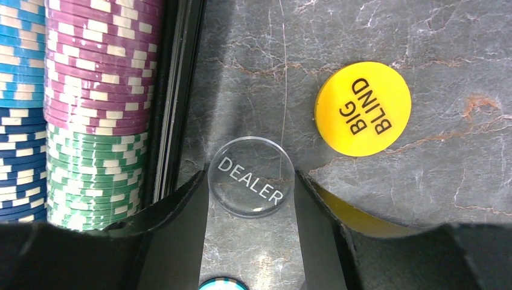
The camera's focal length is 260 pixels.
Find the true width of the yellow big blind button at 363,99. Approximately 5.0 centimeters
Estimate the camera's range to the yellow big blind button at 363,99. Approximately 13.5 centimeters
